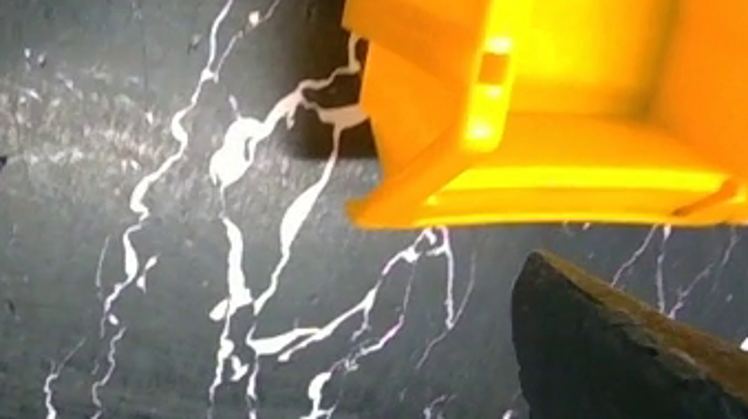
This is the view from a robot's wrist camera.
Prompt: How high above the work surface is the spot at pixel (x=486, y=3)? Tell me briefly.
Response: Relative to the work surface, the height of the spot at pixel (x=486, y=3) is 7.7cm.

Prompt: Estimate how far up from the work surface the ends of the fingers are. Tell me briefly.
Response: To bring its tips level with the work surface, the hand must descend 11.5cm.

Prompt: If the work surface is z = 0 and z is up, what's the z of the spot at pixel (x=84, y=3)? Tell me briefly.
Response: Relative to the work surface, the height of the spot at pixel (x=84, y=3) is 0.0cm.

